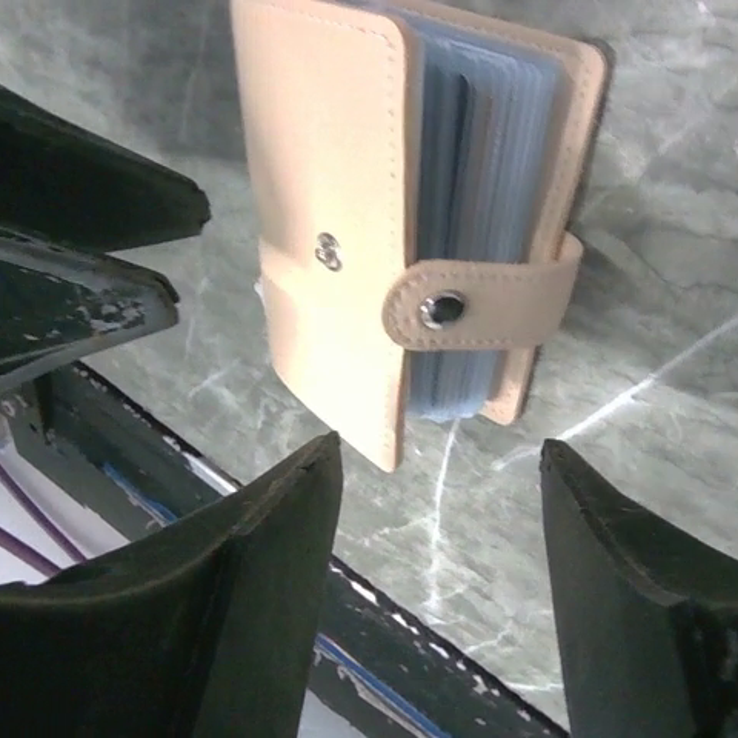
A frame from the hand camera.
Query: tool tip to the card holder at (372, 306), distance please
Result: 3.5 cm.
